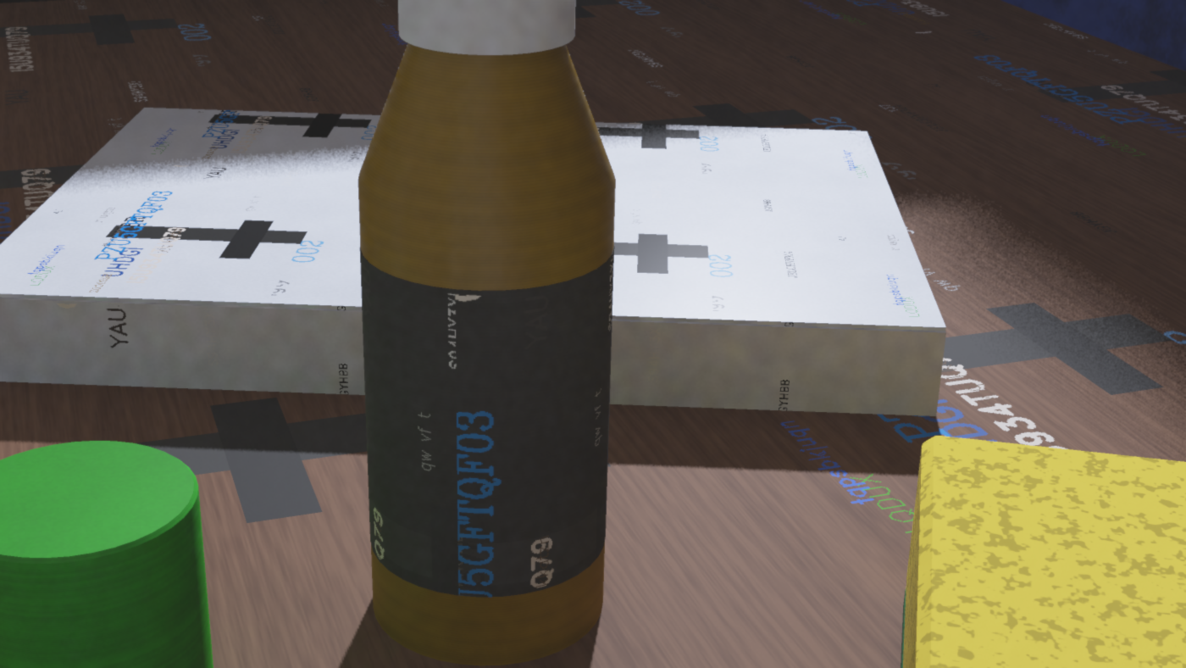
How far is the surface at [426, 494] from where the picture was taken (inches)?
11.5
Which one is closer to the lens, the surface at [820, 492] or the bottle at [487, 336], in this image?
bottle at [487, 336]
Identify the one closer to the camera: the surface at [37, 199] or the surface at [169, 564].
surface at [169, 564]
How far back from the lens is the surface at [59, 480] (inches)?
10.7
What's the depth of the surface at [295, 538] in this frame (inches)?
13.6
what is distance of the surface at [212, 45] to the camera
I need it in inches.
28.8
